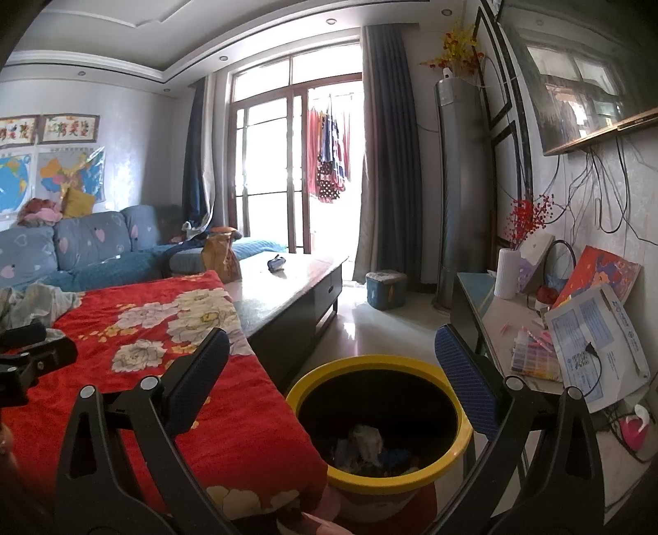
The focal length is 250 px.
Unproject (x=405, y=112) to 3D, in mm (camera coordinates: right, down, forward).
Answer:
(648, -1262, 1806)

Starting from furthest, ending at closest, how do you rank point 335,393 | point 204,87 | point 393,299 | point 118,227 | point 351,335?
point 204,87 → point 118,227 → point 393,299 → point 351,335 → point 335,393

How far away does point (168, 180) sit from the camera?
2.97 m

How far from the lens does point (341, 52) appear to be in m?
2.08

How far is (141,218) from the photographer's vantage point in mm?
2390

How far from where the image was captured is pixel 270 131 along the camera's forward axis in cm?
261.1

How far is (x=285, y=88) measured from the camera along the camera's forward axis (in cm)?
238.9

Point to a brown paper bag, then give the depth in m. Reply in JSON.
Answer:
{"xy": [220, 257], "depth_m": 1.171}

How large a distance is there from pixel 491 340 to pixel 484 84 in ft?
6.71

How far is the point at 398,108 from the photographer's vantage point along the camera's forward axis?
5.935 feet

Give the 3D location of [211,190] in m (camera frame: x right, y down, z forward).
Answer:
(-1.369, -0.835, 2.669)

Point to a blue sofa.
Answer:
(82, 250)

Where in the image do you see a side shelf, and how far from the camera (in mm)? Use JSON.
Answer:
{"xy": [504, 317], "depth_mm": 687}

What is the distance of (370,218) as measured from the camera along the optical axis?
2106 millimetres

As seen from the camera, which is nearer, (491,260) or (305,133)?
(491,260)

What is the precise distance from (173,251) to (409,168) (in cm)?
222.8

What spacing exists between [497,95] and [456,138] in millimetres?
497

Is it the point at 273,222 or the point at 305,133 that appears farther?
the point at 273,222

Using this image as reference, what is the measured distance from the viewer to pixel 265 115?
8.474ft

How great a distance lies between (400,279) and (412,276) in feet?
0.97
